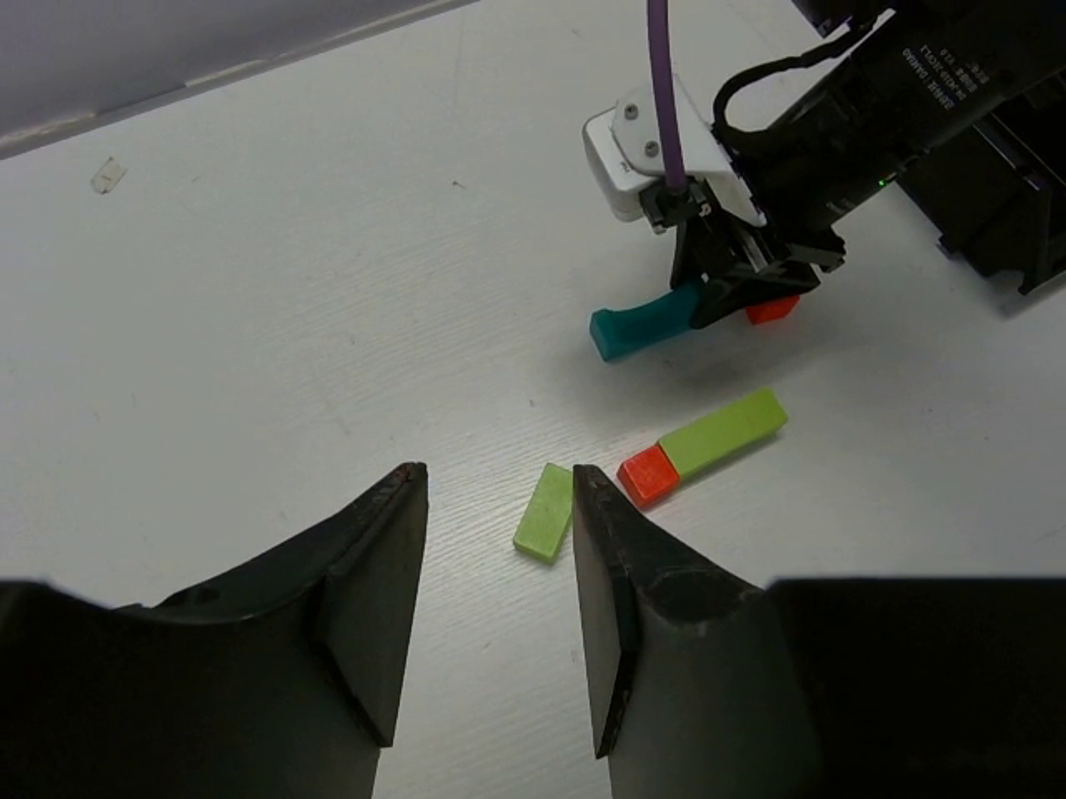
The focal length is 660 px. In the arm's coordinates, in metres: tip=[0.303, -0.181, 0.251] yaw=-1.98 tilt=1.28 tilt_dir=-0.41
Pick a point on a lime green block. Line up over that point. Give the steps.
Lime green block: pixel (753, 416)
Where the gripper would land: (512, 598)
Error right in the image ~ 0.139 m
Error up in the image ~ 0.099 m
Image right, in the arm's axes = (cos(yaw), sin(yaw)) = (cos(-1.98), sin(-1.98)) = (-0.398, -0.917)
Image up, in the arm's axes = (-sin(yaw), cos(yaw)) = (0.917, -0.398)
Move = error right * image right + error up * image up = 0.139 * (-0.398, -0.917) + 0.099 * (0.917, -0.398) = (0.035, -0.167) m
Goal = tip + move = (0.303, -0.181) + (0.035, -0.167) = (0.338, -0.348) m
Distance to move = sqrt(0.035**2 + (-0.167)**2) = 0.171 m
Lined up already (within 0.02 m)? 0.171 >= 0.02, so no
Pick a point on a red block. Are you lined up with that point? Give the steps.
Red block: pixel (650, 475)
Where the gripper would land: (512, 598)
Error right in the image ~ 0.077 m
Error up in the image ~ 0.065 m
Image right, in the arm's axes = (cos(yaw), sin(yaw)) = (cos(-1.98), sin(-1.98)) = (-0.398, -0.917)
Image up, in the arm's axes = (-sin(yaw), cos(yaw)) = (0.917, -0.398)
Move = error right * image right + error up * image up = 0.077 * (-0.398, -0.917) + 0.065 * (0.917, -0.398) = (0.029, -0.096) m
Goal = tip + move = (0.303, -0.181) + (0.029, -0.096) = (0.332, -0.277) m
Distance to move = sqrt(0.029**2 + (-0.096)**2) = 0.100 m
Lined up (within 0.02 m)? 0.100 >= 0.02, so no
